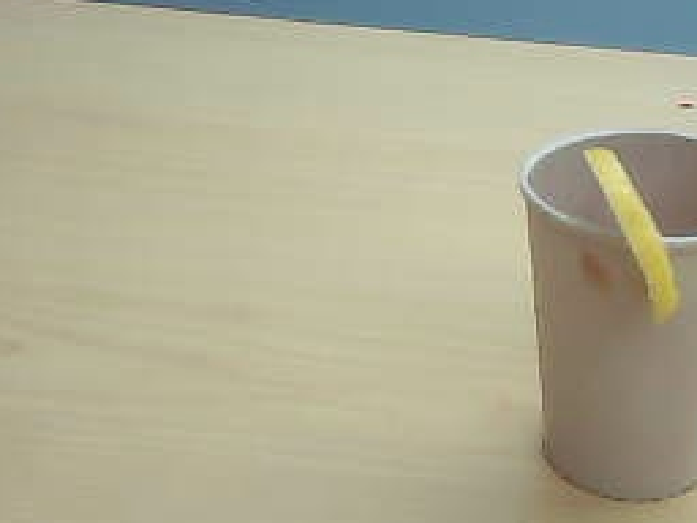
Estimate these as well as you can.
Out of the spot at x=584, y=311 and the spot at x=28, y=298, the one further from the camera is the spot at x=28, y=298.
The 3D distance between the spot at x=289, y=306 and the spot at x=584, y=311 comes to 167 mm.
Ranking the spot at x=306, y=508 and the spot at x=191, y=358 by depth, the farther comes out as the spot at x=191, y=358.
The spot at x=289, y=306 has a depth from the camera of 473 mm.
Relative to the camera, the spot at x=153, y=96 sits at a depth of 670 mm.
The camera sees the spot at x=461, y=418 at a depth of 404 mm.
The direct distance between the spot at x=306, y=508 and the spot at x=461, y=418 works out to 64 mm.
